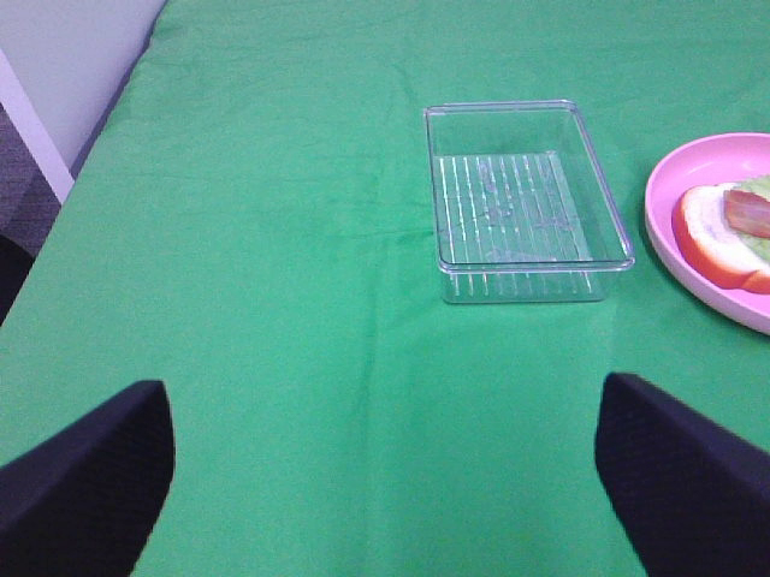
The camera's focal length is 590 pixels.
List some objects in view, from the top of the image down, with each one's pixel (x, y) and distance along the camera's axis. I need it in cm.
1. pink plate: [717, 159]; 51.5 cm
2. green lettuce: [760, 185]; 47.9 cm

